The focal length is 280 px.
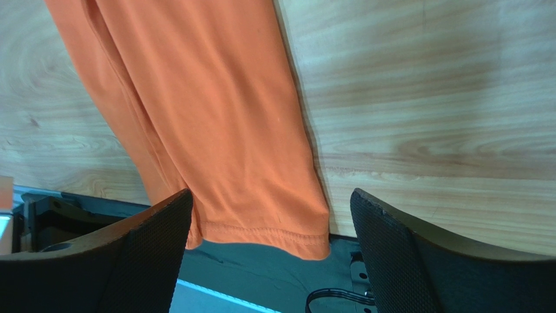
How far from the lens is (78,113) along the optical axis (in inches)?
12.26

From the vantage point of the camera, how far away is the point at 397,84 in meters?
0.150

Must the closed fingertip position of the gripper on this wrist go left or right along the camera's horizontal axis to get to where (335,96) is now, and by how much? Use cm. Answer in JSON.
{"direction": "right", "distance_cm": 3.8}

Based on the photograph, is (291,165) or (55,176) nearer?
(291,165)

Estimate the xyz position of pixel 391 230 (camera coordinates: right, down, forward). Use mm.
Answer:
(39, 25, 94)

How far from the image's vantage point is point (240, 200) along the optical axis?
239mm

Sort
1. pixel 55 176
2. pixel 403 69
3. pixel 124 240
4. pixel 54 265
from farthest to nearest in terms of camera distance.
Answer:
pixel 55 176 > pixel 403 69 > pixel 124 240 > pixel 54 265

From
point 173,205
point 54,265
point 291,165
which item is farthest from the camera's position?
point 291,165

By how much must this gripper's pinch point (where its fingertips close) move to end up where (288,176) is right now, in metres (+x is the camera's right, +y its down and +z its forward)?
(0.011, -0.002, 0.058)

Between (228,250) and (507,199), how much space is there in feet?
0.790

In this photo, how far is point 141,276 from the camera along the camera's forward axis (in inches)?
3.45

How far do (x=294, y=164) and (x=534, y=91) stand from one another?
13.2 cm

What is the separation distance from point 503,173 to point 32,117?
0.501m

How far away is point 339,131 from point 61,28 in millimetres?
253

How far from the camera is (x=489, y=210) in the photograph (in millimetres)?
159

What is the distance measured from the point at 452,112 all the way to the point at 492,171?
0.040m

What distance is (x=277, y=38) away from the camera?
165 mm

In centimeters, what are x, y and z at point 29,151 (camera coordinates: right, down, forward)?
(-37.8, -0.6, 42.8)

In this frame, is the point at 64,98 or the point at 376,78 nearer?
the point at 376,78

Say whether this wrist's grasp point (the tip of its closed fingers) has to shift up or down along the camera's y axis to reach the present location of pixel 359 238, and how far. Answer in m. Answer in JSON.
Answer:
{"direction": "down", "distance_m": 0.021}

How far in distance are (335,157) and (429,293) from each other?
12.2cm

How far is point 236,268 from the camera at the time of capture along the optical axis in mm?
305

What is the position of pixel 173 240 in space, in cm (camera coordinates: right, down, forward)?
(-4.1, 3.4, 11.4)

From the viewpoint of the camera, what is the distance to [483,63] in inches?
5.09

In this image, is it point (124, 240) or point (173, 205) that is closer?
point (124, 240)

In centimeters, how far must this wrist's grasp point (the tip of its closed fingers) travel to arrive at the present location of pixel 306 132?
5.7

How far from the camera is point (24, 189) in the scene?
20.40 inches
